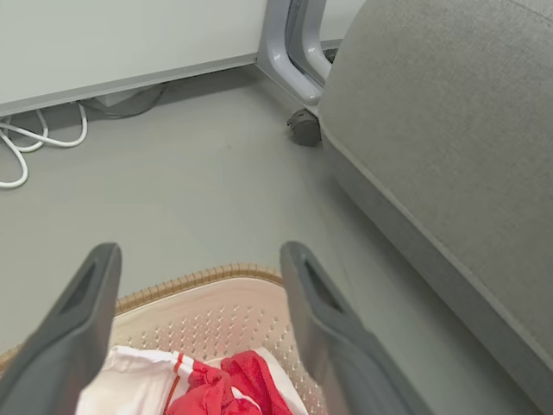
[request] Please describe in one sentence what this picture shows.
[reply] The picture shows two grey gripper fingers above a light-coloured basket holding red and white fabric, on a grey floor beside a grey upholstered piece of furniture, with a caster wheel and white cable beyond.
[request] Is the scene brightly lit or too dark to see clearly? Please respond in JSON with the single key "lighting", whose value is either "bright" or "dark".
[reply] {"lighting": "bright"}
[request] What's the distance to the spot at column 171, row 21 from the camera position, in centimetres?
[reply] 63.6cm.
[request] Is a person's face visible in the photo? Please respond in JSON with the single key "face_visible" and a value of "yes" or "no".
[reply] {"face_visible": "no"}
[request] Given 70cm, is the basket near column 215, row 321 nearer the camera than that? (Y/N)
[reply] Y.
